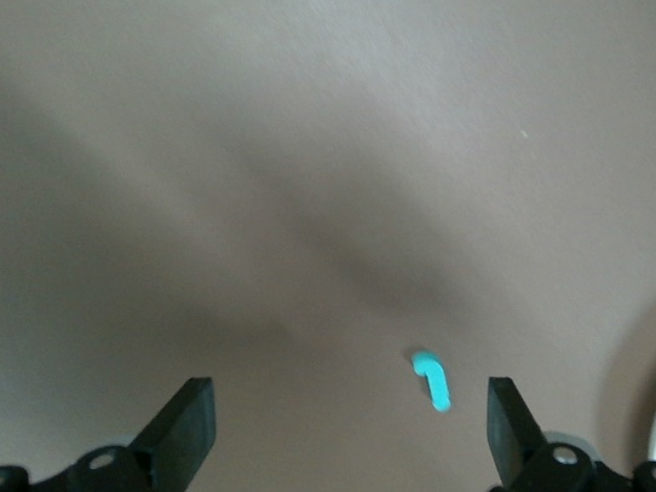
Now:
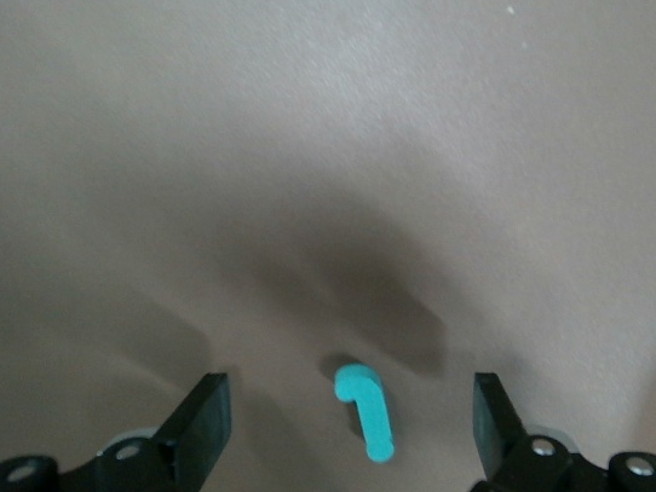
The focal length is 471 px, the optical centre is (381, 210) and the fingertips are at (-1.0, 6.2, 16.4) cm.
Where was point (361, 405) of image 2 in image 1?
[430, 377]
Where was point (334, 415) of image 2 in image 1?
[413, 383]
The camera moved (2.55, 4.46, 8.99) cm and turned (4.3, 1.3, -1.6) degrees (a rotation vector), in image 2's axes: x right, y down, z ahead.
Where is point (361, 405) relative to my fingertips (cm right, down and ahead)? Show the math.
Same point in image 1: (430, 377)
Lens distortion: small
With the camera's turn undone = (430, 377) rotated by (-4.3, -1.3, 1.6) degrees = (415, 419)
Shift in x = 415 - 361 = 54 px
Pixels from centre = 415 - 381 = 34 px
Depth = (focal length · move right - pixels from centre · move ahead) / shift = (471 · 2.55 - 34 · 8.99) / 54 = (1201.05 - 305.66) / 54 = 895.39 / 54 = 16.6 cm
Right of the camera = (x - centre x) · depth / focal length = (361 - 381) · 16.6 / 471 = -0.7 cm
Down from the camera = (y - centre y) · depth / focal length = (405 - 210) · 16.6 / 471 = 6.9 cm
From the fingertips = (right, down, depth) - fingertips = (-0.7, 6.9, 16.6) - (-1.0, 6.2, 16.4) = (0.3, 0.7, 0.2) cm
Between the fingers? yes
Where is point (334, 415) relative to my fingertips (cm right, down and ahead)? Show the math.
Same point in image 1: (413, 383)
Lens distortion: small
With the camera's turn undone = (413, 383) rotated by (-4.3, -1.3, 1.6) degrees = (398, 425)
Shift in x = 398 - 334 = 64 px
Pixels from centre = 398 - 381 = 17 px
Depth = (focal length · move right - pixels from centre · move ahead) / shift = (471 · 2.55 - 17 · 8.99) / 64 = (1201.05 - 152.83) / 64 = 1048.22 / 64 = 16.4 cm
Right of the camera = (x - centre x) · depth / focal length = (334 - 381) · 16.4 / 471 = -1.6 cm
Down from the camera = (y - centre y) · depth / focal length = (415 - 210) · 16.4 / 471 = 7.1 cm
From the fingertips = (right, down, depth) - fingertips = (-1.6, 7.1, 16.4) - (-1.0, 6.2, 16.4) = (-0.6, 0.9, 0.0) cm
Between the fingers? yes
